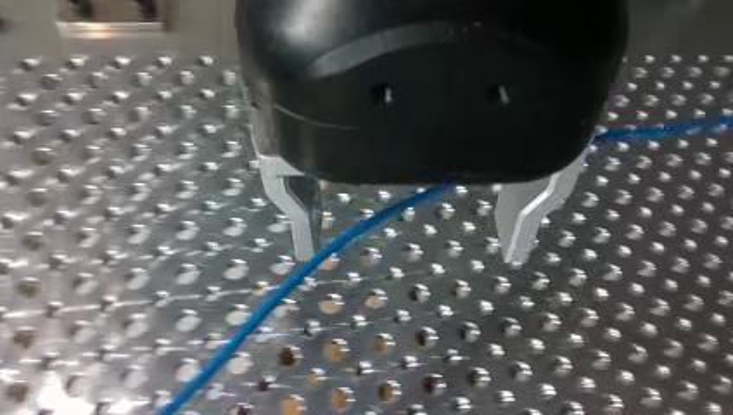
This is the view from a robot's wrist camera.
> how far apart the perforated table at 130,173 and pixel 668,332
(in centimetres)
About 26.3 cm.
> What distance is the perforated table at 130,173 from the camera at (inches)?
About 9.3 in.
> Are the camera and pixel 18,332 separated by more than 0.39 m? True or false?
False.
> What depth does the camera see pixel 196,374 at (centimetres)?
About 21.0 cm.
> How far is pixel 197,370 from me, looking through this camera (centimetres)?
About 21.1 cm.
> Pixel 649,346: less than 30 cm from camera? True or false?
True.
